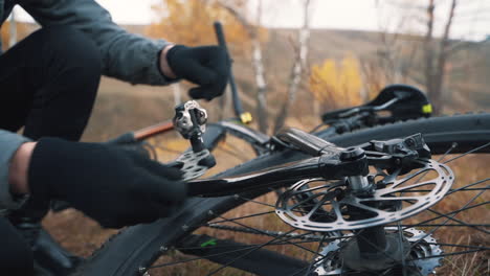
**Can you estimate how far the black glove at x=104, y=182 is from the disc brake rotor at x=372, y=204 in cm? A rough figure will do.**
It comes to 25 centimeters.

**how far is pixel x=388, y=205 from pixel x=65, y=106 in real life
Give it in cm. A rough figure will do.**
About 41 centimeters, straight-line.

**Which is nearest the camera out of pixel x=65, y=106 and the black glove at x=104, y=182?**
The black glove at x=104, y=182, by the look of it.

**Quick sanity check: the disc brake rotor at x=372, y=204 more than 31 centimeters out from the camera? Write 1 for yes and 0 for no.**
1

